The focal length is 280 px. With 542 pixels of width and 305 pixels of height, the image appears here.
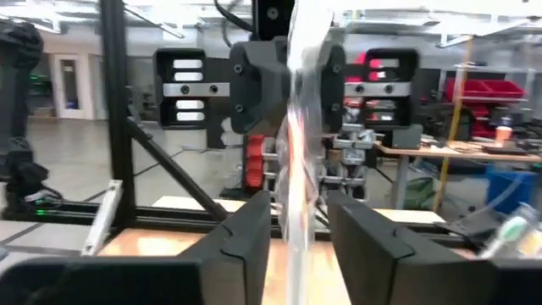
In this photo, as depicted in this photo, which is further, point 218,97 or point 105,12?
point 105,12

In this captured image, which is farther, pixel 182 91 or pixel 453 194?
pixel 453 194

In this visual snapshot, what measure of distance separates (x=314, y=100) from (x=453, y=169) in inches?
117.79

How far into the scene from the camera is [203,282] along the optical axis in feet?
0.11

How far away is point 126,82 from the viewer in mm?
521

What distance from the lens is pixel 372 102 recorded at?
0.655ft

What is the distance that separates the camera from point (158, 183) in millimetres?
3087

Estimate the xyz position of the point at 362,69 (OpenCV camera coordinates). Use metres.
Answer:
(0.065, -0.060, 0.195)

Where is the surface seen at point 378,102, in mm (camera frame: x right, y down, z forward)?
(78, -38, 199)

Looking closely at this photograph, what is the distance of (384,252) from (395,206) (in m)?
2.75

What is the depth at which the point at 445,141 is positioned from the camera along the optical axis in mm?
2257

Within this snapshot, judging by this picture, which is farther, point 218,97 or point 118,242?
point 118,242

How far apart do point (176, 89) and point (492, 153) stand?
98.18 inches

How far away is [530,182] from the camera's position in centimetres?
239.4

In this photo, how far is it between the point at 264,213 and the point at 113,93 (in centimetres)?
54.4

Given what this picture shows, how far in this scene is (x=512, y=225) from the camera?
0.975 feet

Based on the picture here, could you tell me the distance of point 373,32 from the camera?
454.3 centimetres
